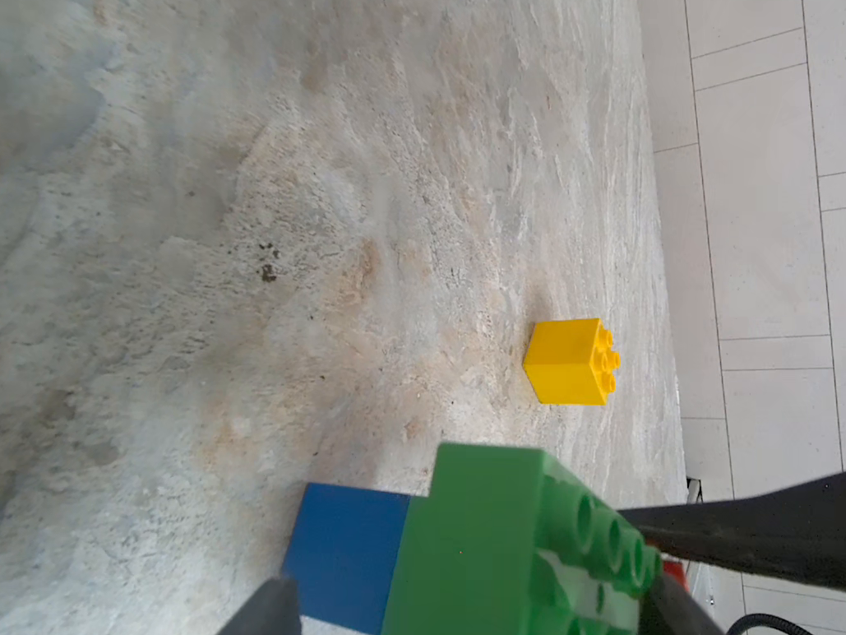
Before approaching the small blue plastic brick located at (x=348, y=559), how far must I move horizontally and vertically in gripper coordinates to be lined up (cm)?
left 3.0 / down 3.2
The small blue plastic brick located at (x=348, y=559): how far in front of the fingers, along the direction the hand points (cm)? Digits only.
3.2
